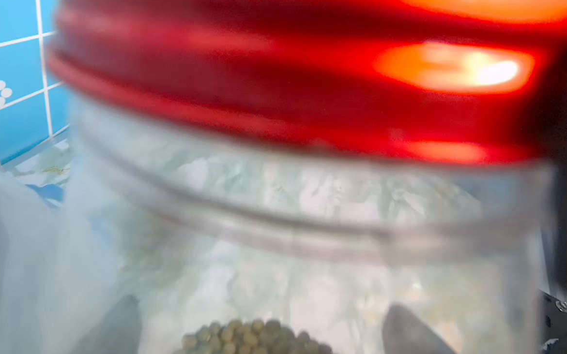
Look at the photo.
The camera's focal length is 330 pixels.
> Measure how far the surface at (314,347) and the surface at (33,155) are from each other.
Around 578 millimetres.
> Find the distance between the surface at (314,347) and the camera.
It's roughly 84 millimetres from the lens.
> How far is the surface at (308,299) from where the picture was taken?
183 millimetres or so.
> What is the direct line distance between the surface at (194,339) and the surface at (16,149)?
Best guess: 612 millimetres.
> Along the viewing direction, how far away is the surface at (33,155)?
That's 488 millimetres.
> The surface at (16,149) is further than the surface at (194,339) by how much?
The surface at (16,149) sits 431 millimetres further back.
> how far is it the surface at (11,204) to the surface at (308,299)
I get 158 millimetres.
